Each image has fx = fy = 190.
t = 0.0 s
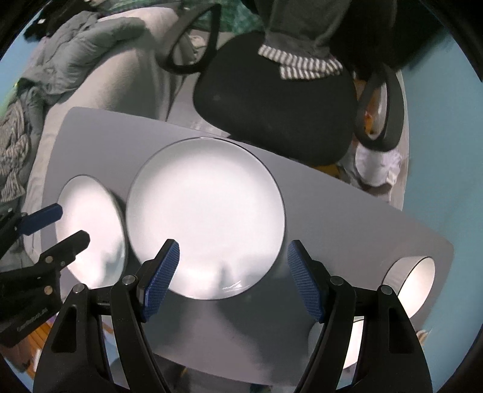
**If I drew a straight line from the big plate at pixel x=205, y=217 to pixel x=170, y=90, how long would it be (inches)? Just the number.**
36.9

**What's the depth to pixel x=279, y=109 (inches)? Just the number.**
17.0

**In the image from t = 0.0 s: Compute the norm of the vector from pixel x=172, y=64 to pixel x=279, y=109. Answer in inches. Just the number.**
11.3

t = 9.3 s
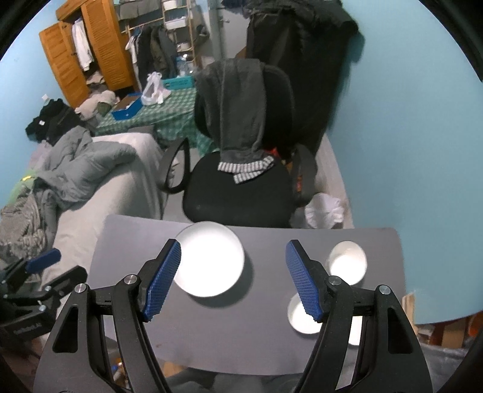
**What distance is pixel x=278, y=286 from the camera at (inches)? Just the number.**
15.1

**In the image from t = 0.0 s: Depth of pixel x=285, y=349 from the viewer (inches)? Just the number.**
8.4

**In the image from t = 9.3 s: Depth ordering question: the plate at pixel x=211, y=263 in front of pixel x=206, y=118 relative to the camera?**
yes

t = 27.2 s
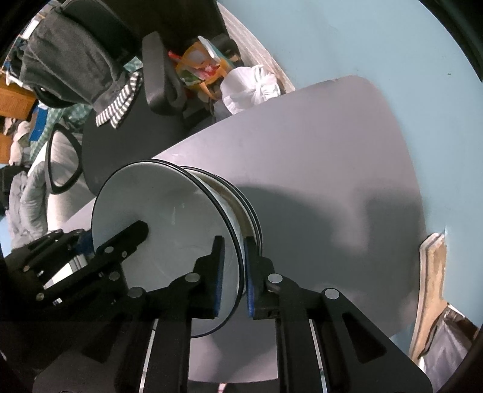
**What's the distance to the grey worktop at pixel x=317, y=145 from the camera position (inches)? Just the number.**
6.9

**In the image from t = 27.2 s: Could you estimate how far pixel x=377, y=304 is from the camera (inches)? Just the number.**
6.2

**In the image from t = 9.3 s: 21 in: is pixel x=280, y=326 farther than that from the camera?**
no

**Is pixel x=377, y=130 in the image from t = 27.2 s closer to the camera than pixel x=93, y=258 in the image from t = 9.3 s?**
yes

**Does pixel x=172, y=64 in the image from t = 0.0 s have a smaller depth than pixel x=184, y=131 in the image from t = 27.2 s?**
yes

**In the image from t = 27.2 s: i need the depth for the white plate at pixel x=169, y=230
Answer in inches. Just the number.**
5.7

